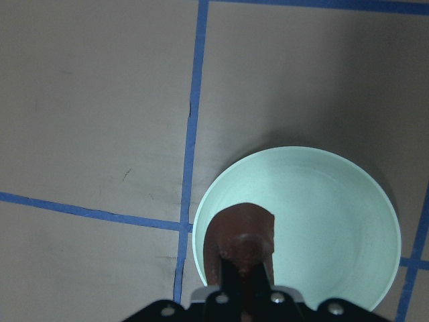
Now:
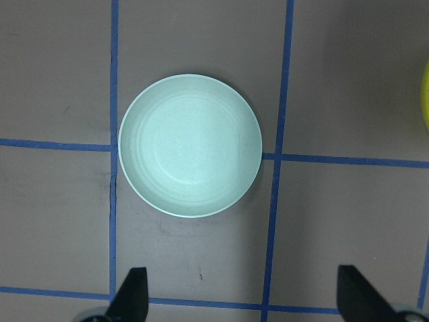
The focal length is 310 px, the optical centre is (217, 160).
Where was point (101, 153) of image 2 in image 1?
[167, 231]
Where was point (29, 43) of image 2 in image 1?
[85, 86]
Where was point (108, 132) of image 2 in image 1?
[179, 206]
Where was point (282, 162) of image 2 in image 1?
[419, 270]
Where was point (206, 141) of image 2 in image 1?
[311, 232]
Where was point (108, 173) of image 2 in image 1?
[174, 257]
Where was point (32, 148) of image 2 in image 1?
[82, 216]
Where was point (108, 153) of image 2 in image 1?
[177, 233]
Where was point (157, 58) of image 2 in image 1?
[252, 115]
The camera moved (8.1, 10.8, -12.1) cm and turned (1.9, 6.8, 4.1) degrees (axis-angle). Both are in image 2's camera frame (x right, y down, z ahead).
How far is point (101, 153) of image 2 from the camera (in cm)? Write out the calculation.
Same point in image 1: (167, 231)
Lens distortion: small
Corrected for the turn = (167, 231) rotated by (-1.9, -6.8, -4.1) degrees = (134, 249)
Parallax in y = 249 - 153 = 96 px
Pixels from centre = 249 - 160 = 89 px
Depth = (focal length * move down - pixels from centre * move ahead) / parallax = (310 * 10.8 - 89 * (-12.1)) / 96 = (3348 - (-1076.9)) / 96 = 4424.9 / 96 = 46.1 cm
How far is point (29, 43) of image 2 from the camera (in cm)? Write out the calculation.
Same point in image 1: (85, 86)
Lens distortion: small
Corrected for the turn = (85, 86) rotated by (-1.9, -6.8, -4.1) degrees = (35, 104)
Parallax in y = 104 - 43 = 61 px
Pixels from centre = 104 - 160 = -56 px
Depth = (focal length * move down - pixels from centre * move ahead) / parallax = (310 * 10.8 - (-56) * (-12.1)) / 61 = (3348 - 677.6) / 61 = 2670.4 / 61 = 43.8 cm
